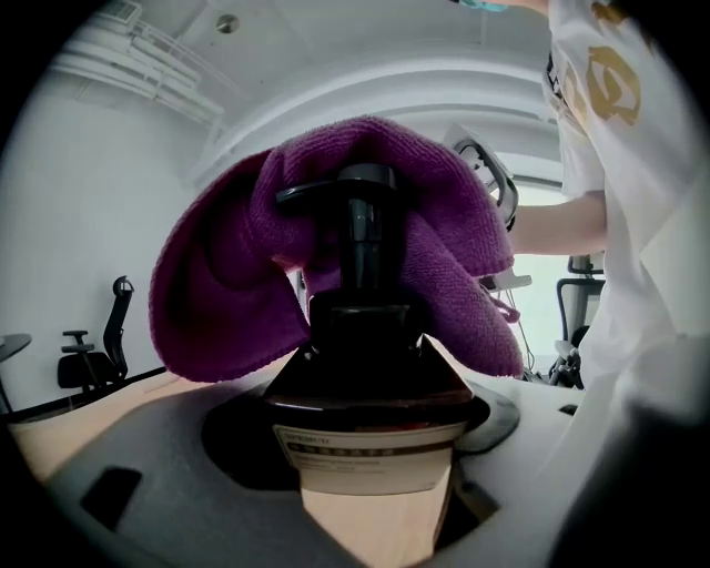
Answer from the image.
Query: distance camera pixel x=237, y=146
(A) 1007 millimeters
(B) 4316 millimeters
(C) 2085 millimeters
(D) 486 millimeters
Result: (A) 1007 millimeters
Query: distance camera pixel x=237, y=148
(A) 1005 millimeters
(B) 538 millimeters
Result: (A) 1005 millimeters
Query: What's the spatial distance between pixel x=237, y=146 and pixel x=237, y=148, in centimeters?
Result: 1.9 centimeters.
